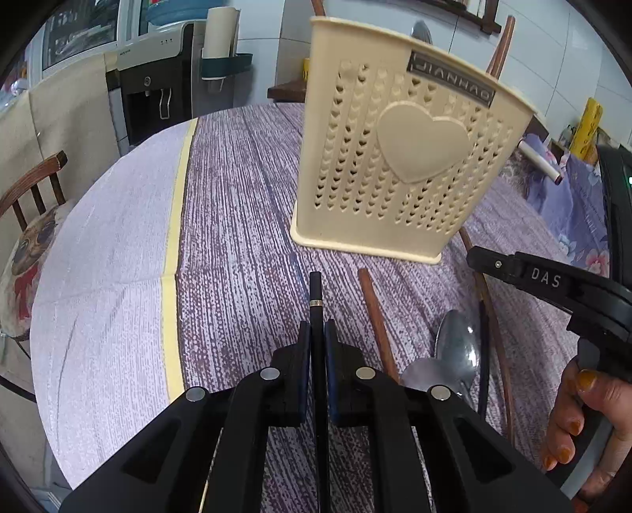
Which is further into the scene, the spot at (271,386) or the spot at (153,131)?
It would be the spot at (153,131).
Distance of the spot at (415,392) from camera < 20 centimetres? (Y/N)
Y
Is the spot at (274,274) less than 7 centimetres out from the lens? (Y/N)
N
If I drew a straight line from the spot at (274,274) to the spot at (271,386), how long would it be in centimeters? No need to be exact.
Looks like 10 centimetres.
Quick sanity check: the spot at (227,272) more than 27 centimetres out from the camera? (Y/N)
N
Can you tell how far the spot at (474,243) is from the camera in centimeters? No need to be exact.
About 23 centimetres from the camera.
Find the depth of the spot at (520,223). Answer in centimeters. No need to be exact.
The depth is 29 centimetres.
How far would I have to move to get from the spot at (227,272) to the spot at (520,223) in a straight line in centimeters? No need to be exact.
Approximately 43 centimetres.
